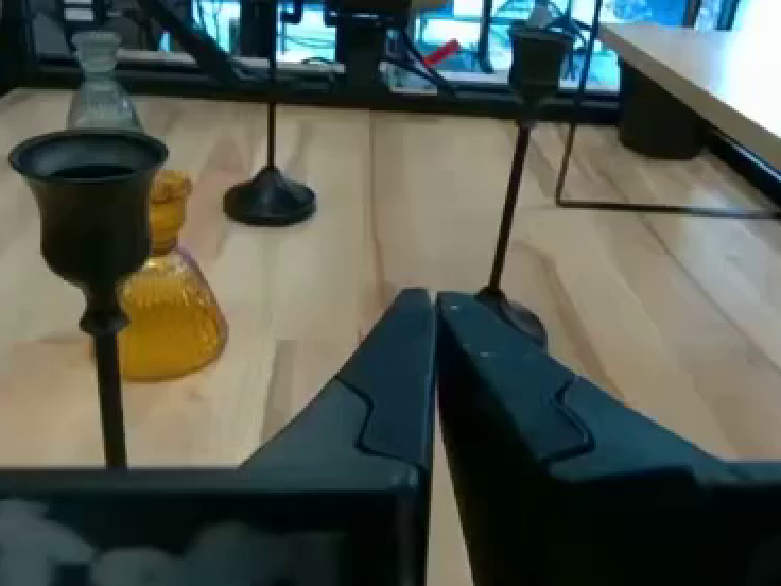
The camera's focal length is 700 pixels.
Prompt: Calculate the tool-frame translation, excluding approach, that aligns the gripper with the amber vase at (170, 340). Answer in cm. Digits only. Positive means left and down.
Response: (11, 12)

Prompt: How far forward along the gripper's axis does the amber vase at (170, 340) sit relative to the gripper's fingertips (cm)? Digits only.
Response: 20

